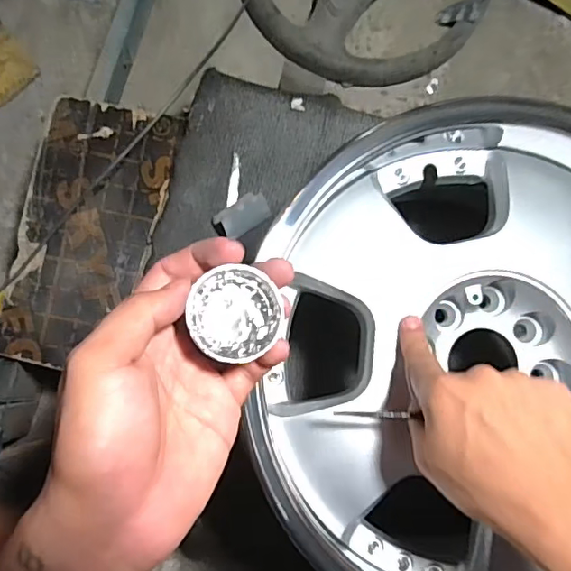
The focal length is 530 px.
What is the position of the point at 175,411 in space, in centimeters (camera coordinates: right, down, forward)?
(-5.4, 6.1, 24.4)

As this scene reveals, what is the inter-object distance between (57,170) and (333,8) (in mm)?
489

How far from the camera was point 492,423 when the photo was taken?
0.32 meters

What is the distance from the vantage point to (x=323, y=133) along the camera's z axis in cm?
62.7

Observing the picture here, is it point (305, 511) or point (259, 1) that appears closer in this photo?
point (305, 511)

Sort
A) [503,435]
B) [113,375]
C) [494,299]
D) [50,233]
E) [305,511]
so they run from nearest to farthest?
1. [113,375]
2. [503,435]
3. [305,511]
4. [494,299]
5. [50,233]

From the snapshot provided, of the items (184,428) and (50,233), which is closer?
(184,428)

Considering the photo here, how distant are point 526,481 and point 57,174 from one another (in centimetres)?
54.1

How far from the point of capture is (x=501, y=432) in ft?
1.02

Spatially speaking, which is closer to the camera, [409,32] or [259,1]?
[259,1]

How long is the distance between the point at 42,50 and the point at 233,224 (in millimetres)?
487

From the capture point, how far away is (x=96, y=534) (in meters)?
0.19

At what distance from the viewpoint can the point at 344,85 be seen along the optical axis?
2.837 feet

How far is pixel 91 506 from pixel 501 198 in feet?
1.31

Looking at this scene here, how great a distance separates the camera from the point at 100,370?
0.20 m

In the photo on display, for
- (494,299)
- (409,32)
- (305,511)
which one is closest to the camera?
(305,511)

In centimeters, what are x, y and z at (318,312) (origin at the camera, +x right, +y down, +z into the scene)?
(3.2, 3.1, 56.8)

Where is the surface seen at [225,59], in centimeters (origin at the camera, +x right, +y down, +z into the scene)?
(-10.2, -35.5, 85.0)

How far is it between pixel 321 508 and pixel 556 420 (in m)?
0.18

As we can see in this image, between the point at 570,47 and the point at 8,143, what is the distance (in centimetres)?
92.0

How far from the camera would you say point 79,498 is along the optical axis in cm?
18.6

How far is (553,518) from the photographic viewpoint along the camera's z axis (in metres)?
0.28

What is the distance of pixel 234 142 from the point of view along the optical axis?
0.60 m
